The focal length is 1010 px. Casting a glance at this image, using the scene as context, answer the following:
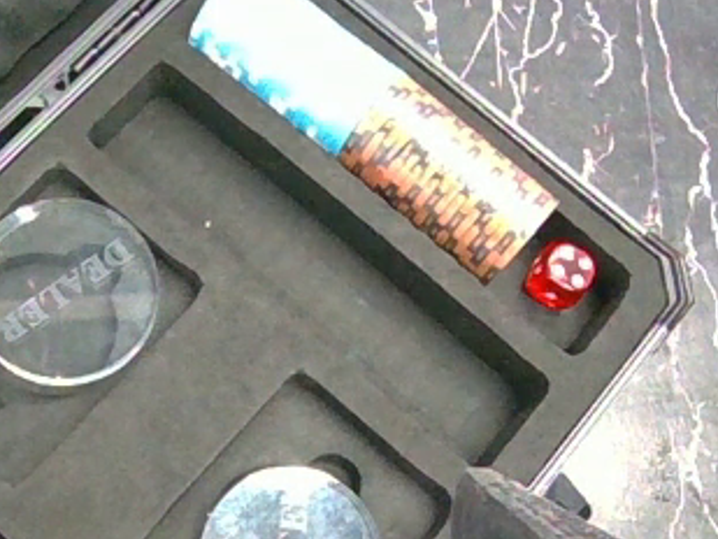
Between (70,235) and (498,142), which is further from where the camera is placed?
(498,142)

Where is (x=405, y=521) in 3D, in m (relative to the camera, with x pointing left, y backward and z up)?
(-0.015, -0.326, -0.081)

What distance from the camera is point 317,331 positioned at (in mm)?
354

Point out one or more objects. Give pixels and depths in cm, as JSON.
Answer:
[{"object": "open black case", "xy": [370, 358], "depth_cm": 35.4}]

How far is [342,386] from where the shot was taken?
32.7cm

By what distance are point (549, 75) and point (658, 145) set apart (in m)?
0.053

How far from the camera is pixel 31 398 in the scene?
31.3cm

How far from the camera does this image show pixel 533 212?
345mm

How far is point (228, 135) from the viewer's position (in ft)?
1.180

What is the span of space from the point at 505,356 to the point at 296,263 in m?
0.078

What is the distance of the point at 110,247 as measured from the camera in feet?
1.083

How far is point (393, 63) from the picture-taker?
1.219 ft

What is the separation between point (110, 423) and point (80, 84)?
12.0 centimetres

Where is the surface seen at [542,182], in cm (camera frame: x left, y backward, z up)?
(-6.1, -36.9, 2.9)

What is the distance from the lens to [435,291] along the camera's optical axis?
34.8 centimetres

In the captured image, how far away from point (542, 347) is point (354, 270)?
68 millimetres

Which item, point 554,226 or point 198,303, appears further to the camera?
point 554,226

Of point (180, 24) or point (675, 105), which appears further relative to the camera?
point (675, 105)
